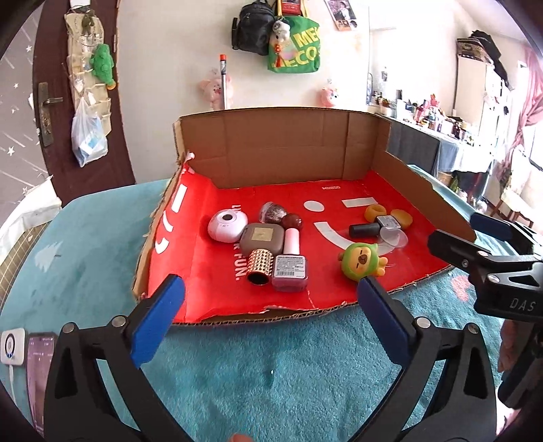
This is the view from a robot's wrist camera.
Prompt: Of left or right, which half of the picture lacks the green toy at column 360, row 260?
Response: Left

Prompt: Hooking the green toy and towing it rightward across the picture would take it which way, away from the centre or toward the centre?
Response: Away from the centre

